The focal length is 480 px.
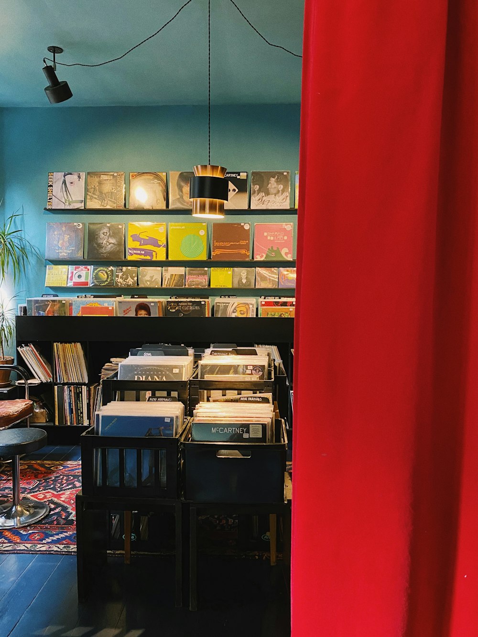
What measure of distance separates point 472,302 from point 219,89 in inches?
170

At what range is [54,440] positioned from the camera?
411cm

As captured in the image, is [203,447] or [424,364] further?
[203,447]

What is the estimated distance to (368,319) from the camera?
24.3 inches

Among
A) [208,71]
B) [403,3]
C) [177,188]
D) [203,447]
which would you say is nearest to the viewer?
[403,3]

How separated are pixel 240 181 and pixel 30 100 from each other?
2.17 metres

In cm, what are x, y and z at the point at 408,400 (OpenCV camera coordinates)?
(21, 10, 60)

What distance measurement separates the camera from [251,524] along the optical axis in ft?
7.77

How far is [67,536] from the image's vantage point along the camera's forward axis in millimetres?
2506

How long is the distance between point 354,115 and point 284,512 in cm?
153

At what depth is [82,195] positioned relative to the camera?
15.9ft

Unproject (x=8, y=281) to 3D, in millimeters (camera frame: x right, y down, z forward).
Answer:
(-2348, -379, 4910)

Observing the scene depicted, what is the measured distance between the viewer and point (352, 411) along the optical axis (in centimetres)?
62

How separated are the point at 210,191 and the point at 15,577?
2367 millimetres

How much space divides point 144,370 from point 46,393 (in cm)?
242

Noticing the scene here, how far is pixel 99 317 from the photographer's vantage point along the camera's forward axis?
13.0ft

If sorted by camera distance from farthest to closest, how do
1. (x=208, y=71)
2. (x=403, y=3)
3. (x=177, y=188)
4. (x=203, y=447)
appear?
1. (x=177, y=188)
2. (x=208, y=71)
3. (x=203, y=447)
4. (x=403, y=3)

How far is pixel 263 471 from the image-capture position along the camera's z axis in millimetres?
1773

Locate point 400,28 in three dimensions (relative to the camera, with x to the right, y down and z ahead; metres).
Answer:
(0.19, -0.35, 0.58)

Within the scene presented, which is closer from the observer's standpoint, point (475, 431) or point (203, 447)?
point (475, 431)

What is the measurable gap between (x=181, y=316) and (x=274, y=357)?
131 centimetres

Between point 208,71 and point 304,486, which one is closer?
point 304,486

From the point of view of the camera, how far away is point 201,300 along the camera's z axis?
13.9 feet
